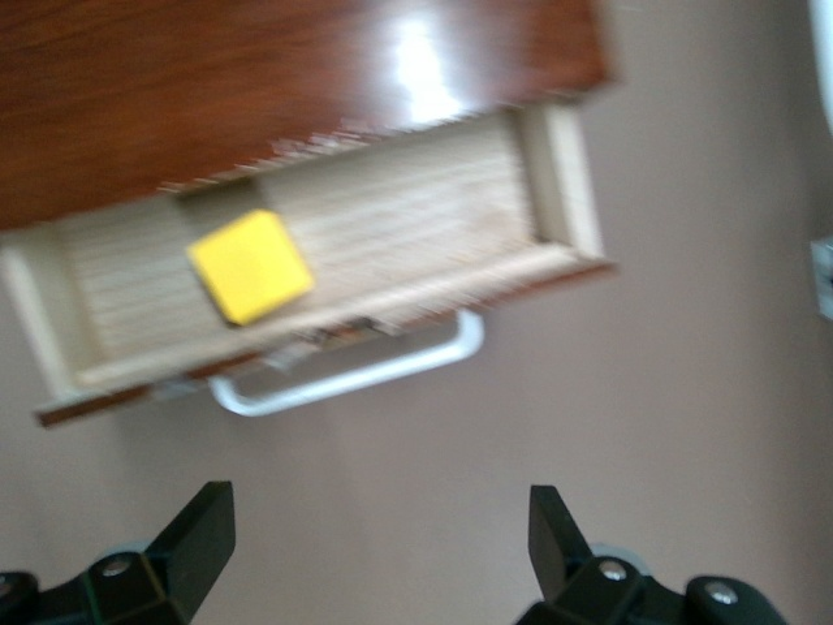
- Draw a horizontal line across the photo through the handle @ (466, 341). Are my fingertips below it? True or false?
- True.
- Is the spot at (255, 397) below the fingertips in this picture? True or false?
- False.
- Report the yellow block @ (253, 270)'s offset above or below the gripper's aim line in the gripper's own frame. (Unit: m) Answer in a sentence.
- For the arm to point straight at the yellow block @ (253, 270), its up/down shift in the gripper frame is 0.070 meters up.
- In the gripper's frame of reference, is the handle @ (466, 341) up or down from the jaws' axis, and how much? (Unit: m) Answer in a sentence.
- The gripper's vertical error to the handle @ (466, 341), expressed in its own frame, is 0.023 meters up.
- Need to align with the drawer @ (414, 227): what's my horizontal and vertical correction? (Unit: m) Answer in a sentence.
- Relative to where the gripper currently aims, the drawer @ (414, 227) lies 0.009 meters to the right and 0.097 meters up.
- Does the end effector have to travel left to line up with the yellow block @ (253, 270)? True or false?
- true
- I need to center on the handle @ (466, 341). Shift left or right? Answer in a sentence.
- In the photo, the handle @ (466, 341) is found to the right of the gripper.
